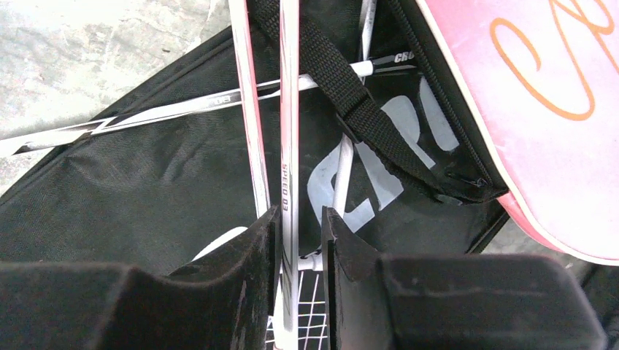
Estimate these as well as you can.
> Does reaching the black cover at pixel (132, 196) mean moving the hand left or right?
left
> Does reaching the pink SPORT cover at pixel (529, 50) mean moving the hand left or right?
right
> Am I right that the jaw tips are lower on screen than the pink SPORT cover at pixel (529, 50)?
yes
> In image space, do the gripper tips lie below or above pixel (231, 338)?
above
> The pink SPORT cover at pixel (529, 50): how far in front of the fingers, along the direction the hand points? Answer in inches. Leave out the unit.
2.1
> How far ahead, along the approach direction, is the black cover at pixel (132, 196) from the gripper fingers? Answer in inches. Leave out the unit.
0.3
